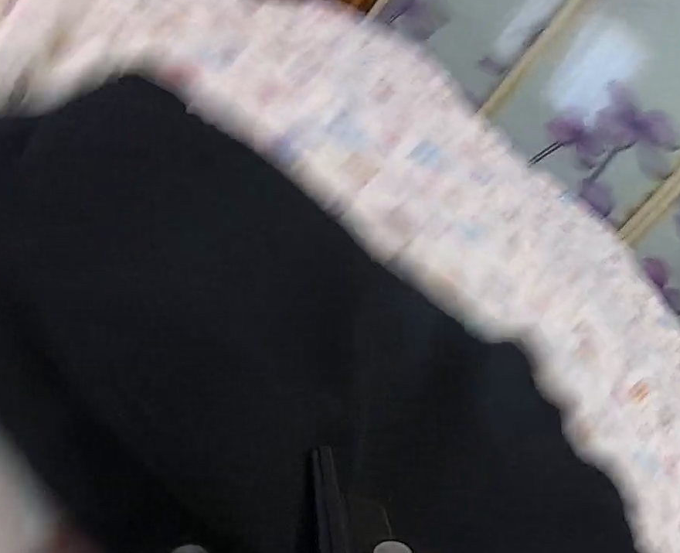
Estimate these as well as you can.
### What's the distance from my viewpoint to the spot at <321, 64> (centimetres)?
57.2 centimetres.

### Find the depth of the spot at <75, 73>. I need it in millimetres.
262 millimetres.

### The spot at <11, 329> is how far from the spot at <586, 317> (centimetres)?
58.6 centimetres.

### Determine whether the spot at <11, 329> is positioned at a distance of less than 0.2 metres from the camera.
Yes.

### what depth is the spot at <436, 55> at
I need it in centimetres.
202.8 centimetres.

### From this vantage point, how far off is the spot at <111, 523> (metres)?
0.096 metres.

